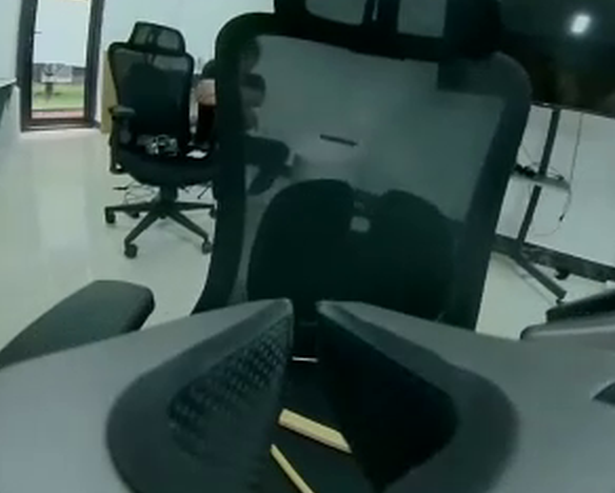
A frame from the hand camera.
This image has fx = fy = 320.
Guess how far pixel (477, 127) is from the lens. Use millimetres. 567
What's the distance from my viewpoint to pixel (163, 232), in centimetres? 234.6
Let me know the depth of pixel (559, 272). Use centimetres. 247.9
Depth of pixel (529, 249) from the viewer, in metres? 2.634
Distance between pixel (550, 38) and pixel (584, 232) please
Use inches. 66.3
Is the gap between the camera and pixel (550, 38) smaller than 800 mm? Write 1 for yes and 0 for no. 0
